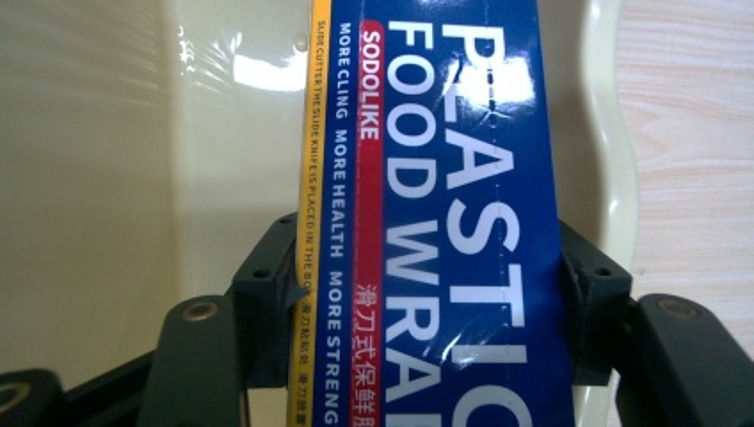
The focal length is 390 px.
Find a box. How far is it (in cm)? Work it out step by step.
Pixel: (431, 342)
Edges: (299, 213), (555, 213)
Size in the image = 555 - 299 = 256 px
Real size: about 5.3 cm
Depth = focal length * real size / size in the image = 390 * 5.3 / 256 = 8.1 cm
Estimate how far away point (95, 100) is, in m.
0.147
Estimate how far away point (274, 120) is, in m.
0.219
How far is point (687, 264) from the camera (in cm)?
28.3
